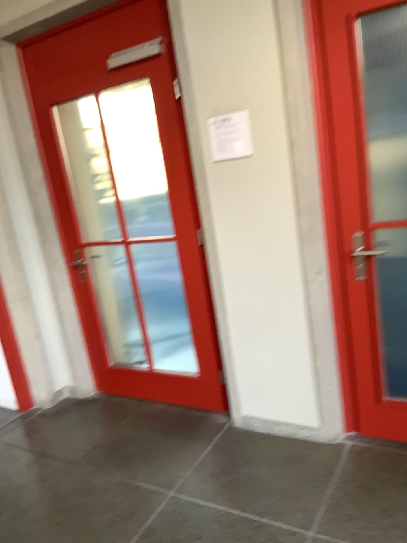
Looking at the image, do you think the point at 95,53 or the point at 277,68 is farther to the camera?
the point at 95,53

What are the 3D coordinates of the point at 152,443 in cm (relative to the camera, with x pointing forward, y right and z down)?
(260, -29, 99)

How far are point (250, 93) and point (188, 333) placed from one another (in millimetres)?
1408

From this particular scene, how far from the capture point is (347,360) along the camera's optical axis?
2291 mm

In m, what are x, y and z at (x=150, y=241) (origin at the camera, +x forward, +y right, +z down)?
(2.71, -0.32, -0.17)

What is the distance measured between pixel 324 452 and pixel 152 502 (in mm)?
881

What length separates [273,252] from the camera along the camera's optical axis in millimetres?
2273

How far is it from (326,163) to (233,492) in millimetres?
1579

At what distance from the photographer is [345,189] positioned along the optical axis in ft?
6.77

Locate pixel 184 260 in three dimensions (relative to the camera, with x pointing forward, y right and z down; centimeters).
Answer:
(263, -11, -5)

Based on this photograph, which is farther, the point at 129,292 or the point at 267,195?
the point at 129,292

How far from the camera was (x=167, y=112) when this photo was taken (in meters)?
2.42

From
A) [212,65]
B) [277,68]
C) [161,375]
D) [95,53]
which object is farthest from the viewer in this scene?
[161,375]

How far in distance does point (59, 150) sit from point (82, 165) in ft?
0.98

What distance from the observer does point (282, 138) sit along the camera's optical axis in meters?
2.09

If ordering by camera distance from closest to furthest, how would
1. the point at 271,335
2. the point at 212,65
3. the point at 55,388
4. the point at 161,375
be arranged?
the point at 212,65 < the point at 271,335 < the point at 161,375 < the point at 55,388

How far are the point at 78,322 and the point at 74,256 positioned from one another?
0.46 m

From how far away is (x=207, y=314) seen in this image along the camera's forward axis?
2656 millimetres

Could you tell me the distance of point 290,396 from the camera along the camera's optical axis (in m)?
2.45

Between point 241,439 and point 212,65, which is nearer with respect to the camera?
point 212,65

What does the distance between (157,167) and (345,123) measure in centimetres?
105

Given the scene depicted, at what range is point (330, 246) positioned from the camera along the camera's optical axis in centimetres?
217

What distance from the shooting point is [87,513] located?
214 centimetres
